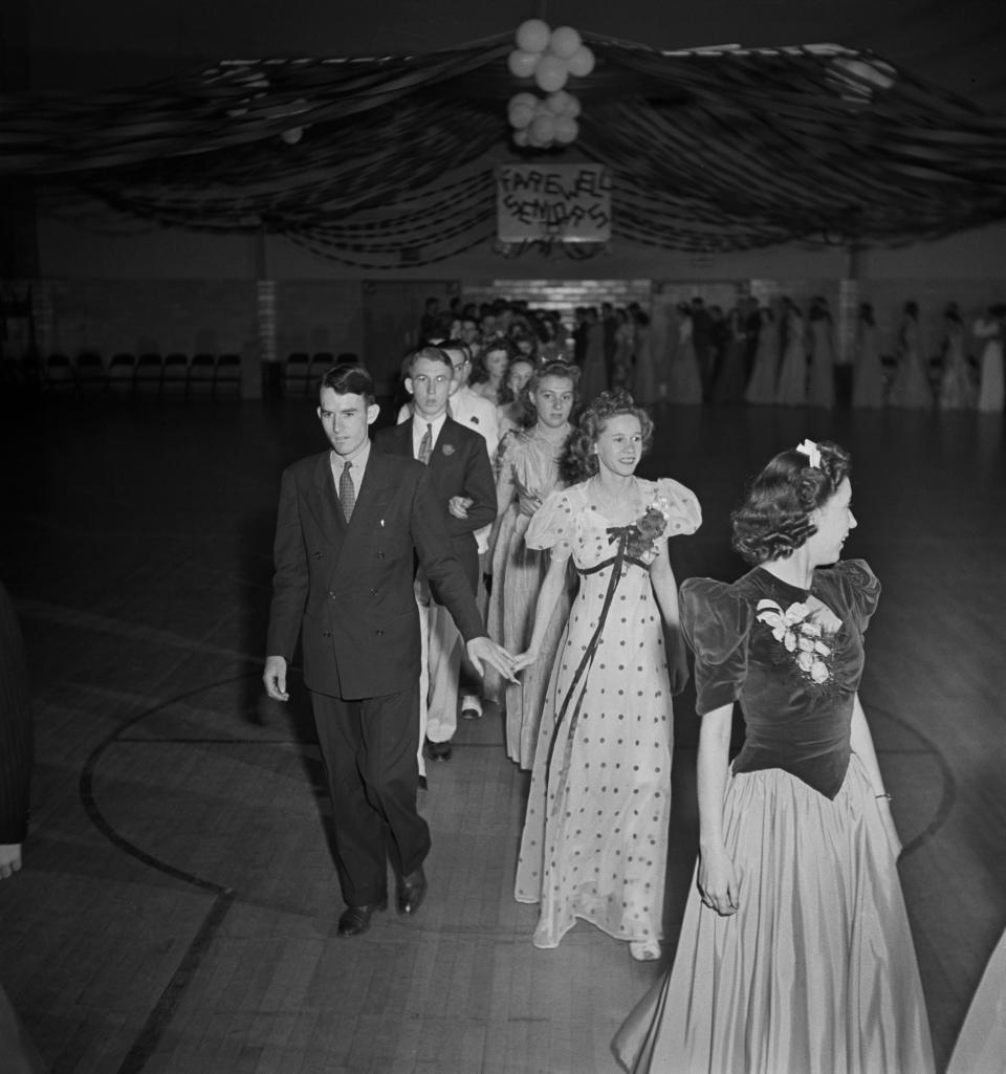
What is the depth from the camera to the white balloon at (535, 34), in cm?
976.6
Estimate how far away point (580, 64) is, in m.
9.961
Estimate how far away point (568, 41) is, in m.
9.820
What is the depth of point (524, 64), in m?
9.922
